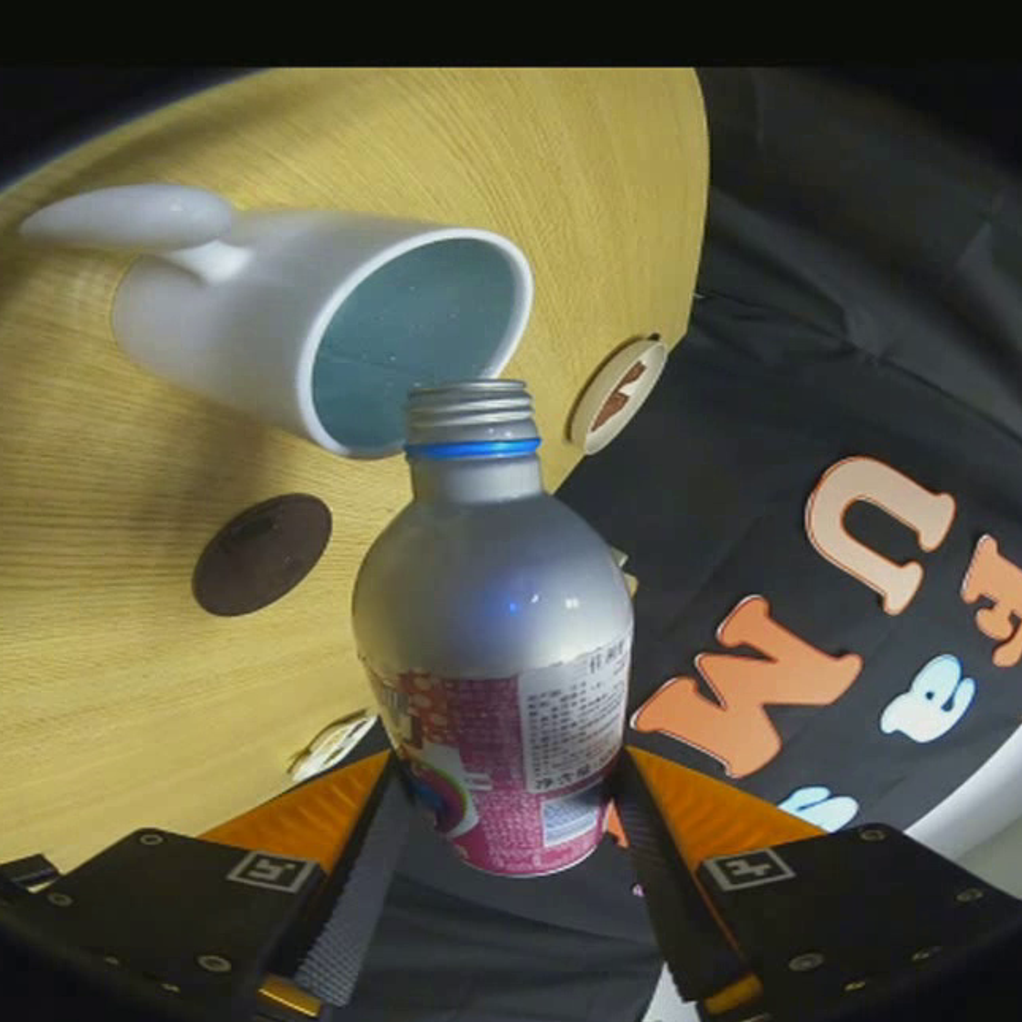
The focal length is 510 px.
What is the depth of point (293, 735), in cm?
47.1
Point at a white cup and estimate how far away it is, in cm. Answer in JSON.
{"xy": [295, 316], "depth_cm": 9.7}
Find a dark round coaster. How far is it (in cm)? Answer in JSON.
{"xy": [262, 553], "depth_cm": 28.4}
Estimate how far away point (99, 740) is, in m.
0.217
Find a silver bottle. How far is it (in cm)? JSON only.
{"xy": [493, 617], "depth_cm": 9.8}
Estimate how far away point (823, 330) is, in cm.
74.3
